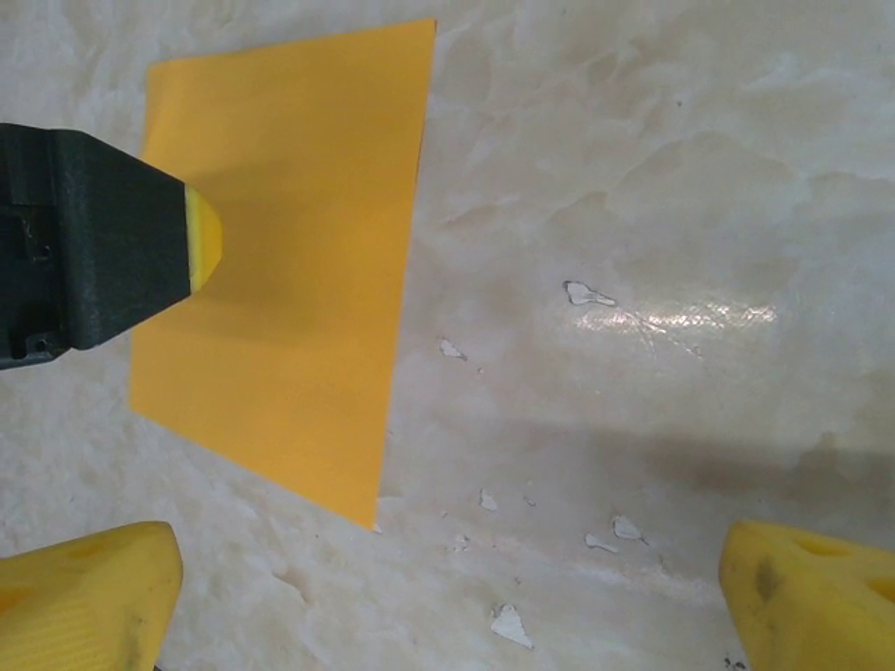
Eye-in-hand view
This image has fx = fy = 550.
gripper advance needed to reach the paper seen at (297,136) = 7.2in
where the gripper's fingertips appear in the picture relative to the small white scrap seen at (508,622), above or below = above
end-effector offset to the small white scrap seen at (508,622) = 0.8in to the right; 3.8in down; 2.3in forward
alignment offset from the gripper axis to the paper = 2.6in to the left; 1.9in up
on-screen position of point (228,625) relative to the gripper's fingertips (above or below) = below
